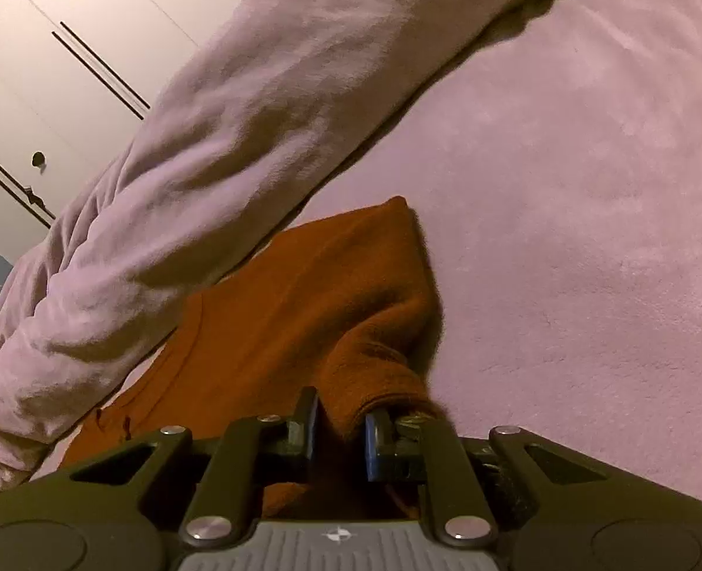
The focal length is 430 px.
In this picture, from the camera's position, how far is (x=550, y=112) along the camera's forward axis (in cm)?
22.2

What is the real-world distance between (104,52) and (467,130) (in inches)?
82.13

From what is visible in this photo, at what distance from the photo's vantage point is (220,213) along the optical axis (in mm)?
353

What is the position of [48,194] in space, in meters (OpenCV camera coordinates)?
(-1.595, -0.491, 1.881)

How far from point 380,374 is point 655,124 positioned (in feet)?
0.58

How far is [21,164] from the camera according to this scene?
5.742 feet

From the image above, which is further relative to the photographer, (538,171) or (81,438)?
(81,438)

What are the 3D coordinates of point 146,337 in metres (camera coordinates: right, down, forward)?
(-0.196, 0.049, 0.388)

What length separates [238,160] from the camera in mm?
350

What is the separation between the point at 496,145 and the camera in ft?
0.77

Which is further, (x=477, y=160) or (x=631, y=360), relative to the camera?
(x=477, y=160)

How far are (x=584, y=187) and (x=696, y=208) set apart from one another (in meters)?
0.06

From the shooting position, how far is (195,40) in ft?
5.62

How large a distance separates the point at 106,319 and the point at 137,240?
0.08 m

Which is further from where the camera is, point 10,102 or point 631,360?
point 10,102

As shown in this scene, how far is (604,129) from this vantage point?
18.5 centimetres

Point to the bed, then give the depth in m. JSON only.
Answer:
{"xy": [627, 193], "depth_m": 0.155}

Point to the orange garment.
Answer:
(286, 299)

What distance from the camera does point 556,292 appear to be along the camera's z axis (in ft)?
0.51

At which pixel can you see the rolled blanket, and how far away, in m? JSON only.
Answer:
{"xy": [216, 134], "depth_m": 0.353}
